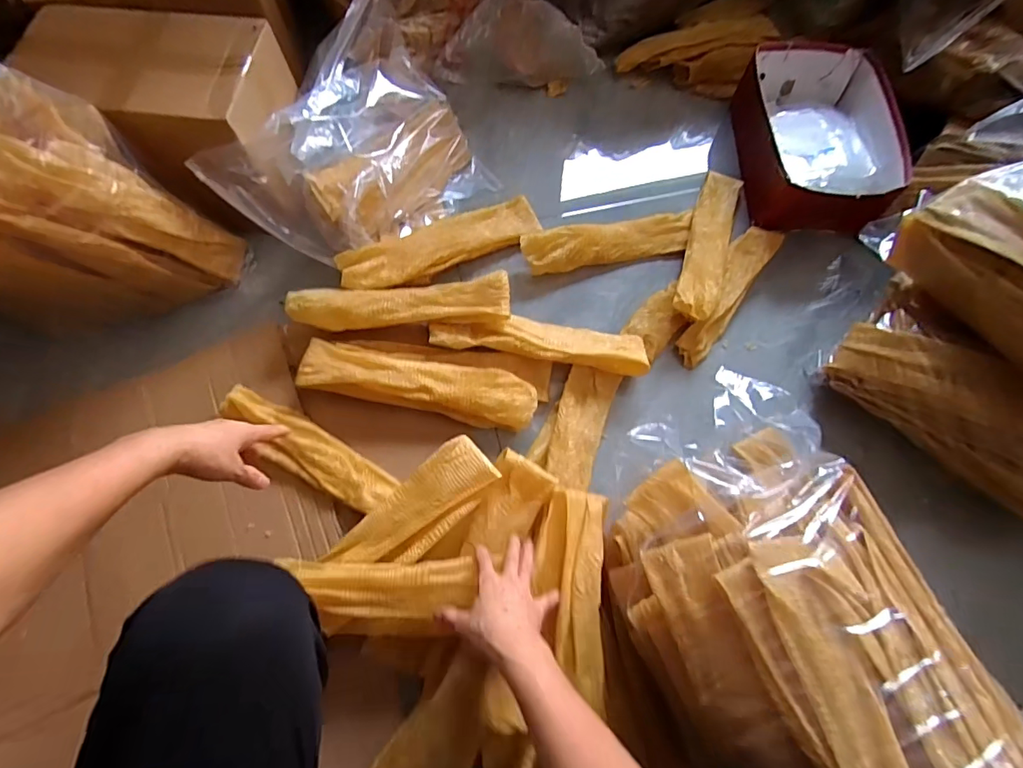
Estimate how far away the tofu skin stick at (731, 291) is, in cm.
80.8
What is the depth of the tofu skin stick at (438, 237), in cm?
81.1
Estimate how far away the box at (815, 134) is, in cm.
89.0
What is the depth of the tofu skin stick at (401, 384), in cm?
72.0
